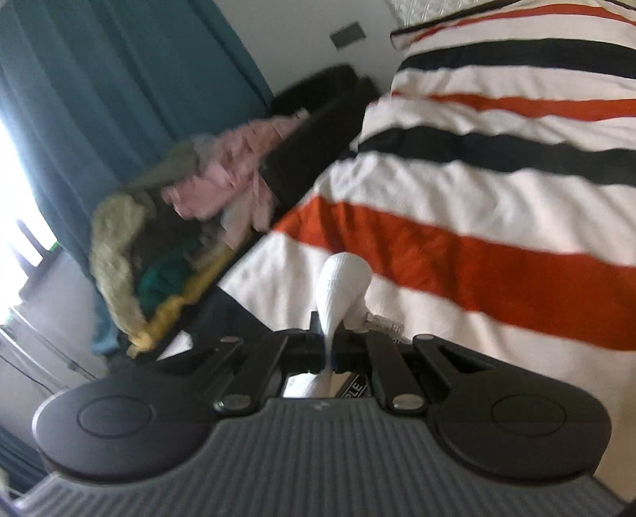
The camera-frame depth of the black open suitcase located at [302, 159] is 91.2 centimeters.
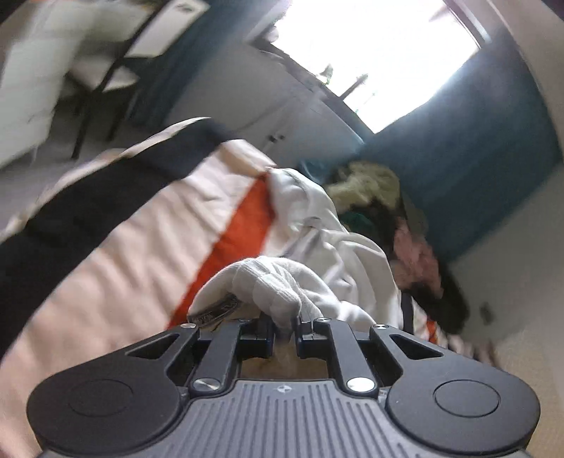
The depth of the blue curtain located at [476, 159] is 155.8 centimeters.
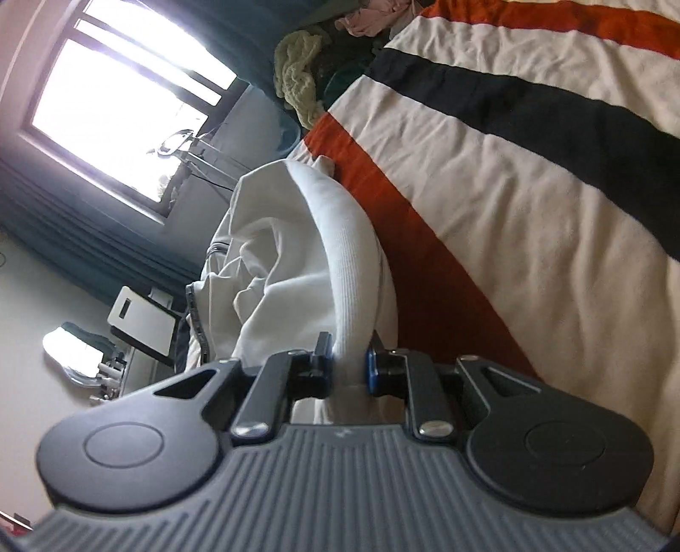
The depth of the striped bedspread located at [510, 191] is 22.8 centimeters.
